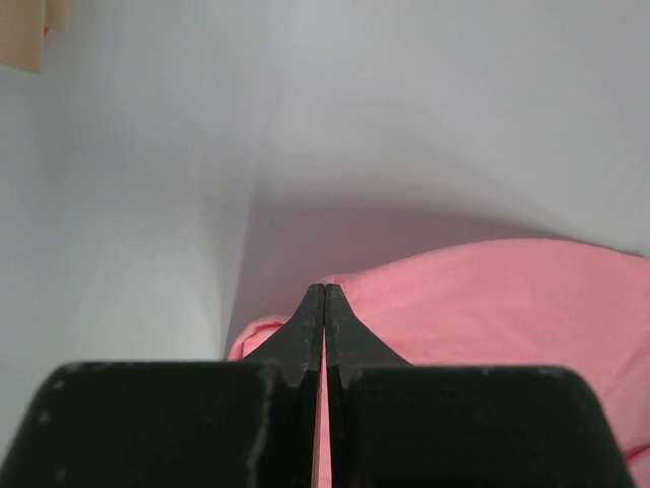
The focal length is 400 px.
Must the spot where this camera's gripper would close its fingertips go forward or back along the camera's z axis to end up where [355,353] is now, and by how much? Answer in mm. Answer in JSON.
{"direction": "back", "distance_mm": 65}

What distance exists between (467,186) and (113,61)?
218mm

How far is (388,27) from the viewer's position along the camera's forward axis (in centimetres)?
22.4

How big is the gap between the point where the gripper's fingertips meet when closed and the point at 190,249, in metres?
0.094

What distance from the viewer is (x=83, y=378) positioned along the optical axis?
34mm

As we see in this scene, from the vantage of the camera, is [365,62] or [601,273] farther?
[601,273]

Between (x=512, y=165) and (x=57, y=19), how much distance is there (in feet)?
0.900

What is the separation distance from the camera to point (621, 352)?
395 mm

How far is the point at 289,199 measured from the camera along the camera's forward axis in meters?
0.224

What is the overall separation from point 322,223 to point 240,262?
5.3 centimetres

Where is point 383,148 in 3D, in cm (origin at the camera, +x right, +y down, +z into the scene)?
(3.3, -5.9, 24.0)

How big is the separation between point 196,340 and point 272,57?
0.516ft

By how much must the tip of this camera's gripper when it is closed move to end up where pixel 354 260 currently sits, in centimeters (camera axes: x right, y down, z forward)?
(1.8, -0.9, 10.0)

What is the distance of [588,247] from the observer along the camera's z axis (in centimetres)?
33.8

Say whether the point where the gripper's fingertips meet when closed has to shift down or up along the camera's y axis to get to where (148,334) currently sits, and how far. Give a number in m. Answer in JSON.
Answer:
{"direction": "down", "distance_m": 0.029}

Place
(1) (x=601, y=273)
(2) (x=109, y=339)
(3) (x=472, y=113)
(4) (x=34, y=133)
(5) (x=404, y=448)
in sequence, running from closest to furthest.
(5) (x=404, y=448) → (4) (x=34, y=133) → (2) (x=109, y=339) → (3) (x=472, y=113) → (1) (x=601, y=273)

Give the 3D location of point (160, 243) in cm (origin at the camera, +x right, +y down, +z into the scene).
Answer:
(-8.6, -0.2, 20.3)

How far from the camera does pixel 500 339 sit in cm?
32.6

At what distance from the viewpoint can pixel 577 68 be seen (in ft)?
0.942

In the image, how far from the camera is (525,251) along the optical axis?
12.10 inches

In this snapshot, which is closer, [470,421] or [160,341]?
[470,421]

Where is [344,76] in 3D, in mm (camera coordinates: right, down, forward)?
(9, -95, 220)

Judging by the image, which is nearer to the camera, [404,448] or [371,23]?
[404,448]

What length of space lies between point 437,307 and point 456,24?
18.6cm

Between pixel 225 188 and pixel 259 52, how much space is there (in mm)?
71

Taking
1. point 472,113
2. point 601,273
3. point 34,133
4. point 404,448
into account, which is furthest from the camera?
point 601,273

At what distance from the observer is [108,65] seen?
177mm
